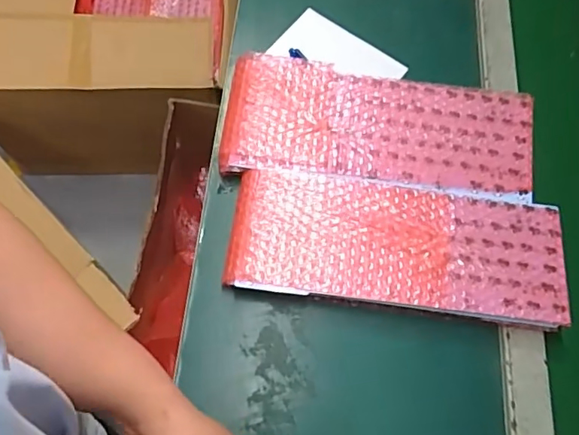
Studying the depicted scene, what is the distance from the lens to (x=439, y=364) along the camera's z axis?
51.6cm

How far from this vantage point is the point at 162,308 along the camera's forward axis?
3.386 ft

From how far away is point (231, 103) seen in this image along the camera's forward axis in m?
0.545

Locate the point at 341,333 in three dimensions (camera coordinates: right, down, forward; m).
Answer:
(0.051, 0.114, 0.515)

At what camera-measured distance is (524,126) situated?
21.83 inches

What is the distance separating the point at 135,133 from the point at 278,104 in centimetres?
74.8

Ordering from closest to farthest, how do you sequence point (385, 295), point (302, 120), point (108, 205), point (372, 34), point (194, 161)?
point (385, 295)
point (302, 120)
point (372, 34)
point (194, 161)
point (108, 205)

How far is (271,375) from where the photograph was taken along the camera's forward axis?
1.551 feet

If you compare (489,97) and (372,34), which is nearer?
(489,97)

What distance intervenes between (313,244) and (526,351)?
22.5 centimetres

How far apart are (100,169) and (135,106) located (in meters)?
0.318

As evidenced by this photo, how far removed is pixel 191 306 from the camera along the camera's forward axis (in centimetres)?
49.7

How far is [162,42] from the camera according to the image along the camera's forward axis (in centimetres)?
114.8

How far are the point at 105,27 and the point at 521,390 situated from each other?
105.7 cm

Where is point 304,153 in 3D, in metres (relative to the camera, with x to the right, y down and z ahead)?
(0.015, -0.065, 0.527)

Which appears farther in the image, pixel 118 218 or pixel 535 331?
pixel 118 218

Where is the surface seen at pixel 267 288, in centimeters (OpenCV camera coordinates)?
(-2.0, 6.5, 47.7)

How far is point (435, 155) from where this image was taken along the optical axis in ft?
1.763

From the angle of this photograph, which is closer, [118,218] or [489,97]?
[489,97]

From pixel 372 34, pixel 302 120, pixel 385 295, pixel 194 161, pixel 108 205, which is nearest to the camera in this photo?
pixel 385 295

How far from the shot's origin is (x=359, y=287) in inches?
18.78

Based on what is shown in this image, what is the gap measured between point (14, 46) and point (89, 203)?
1.405 feet

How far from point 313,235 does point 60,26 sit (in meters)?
0.905
